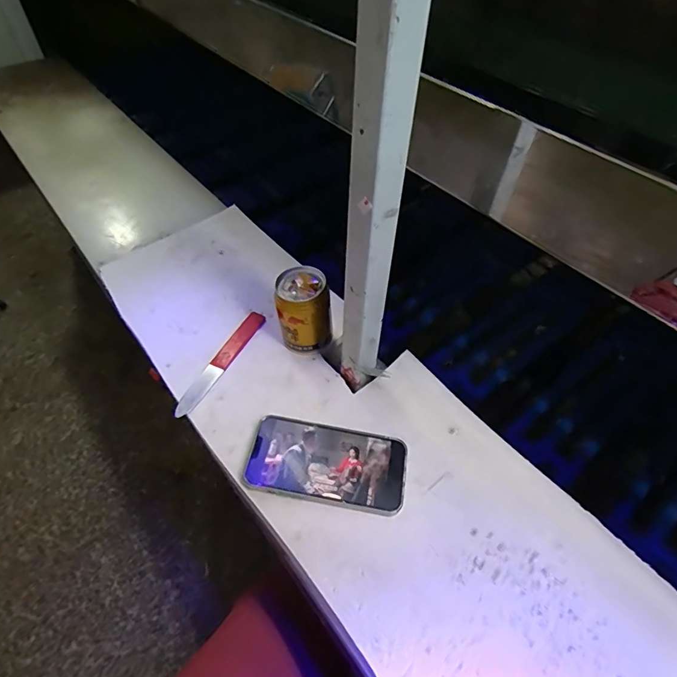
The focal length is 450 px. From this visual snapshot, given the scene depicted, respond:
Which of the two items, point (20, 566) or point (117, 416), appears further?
point (117, 416)

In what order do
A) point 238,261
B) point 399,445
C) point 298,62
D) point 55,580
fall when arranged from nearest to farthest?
point 399,445 < point 238,261 < point 298,62 < point 55,580

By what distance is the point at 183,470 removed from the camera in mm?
1210

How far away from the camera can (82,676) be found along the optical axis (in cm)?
93.0

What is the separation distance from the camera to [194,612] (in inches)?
39.94

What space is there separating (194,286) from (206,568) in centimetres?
75.9

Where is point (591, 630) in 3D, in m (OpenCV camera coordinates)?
(0.217, 0.250, 0.390)

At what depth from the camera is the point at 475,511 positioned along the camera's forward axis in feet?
1.477

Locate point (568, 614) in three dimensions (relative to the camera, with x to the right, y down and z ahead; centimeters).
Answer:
(20.0, 24.1, 39.7)

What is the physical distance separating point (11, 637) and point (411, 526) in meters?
1.073

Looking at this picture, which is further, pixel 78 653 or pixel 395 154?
pixel 78 653

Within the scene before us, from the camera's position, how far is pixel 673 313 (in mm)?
720

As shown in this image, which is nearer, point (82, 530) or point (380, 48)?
point (380, 48)

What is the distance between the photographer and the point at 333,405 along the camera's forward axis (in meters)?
0.514

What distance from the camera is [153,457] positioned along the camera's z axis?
124.1 cm

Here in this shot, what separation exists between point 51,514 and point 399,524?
109.7 centimetres

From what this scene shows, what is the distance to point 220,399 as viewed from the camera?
51.9 centimetres

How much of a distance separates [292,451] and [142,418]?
3.270ft

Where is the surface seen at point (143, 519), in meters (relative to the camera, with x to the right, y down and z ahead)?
(-0.500, 0.462, 1.139)

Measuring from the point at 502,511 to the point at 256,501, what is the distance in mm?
246

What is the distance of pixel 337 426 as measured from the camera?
496 mm

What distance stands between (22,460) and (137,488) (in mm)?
336

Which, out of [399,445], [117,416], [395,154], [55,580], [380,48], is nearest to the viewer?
[380,48]
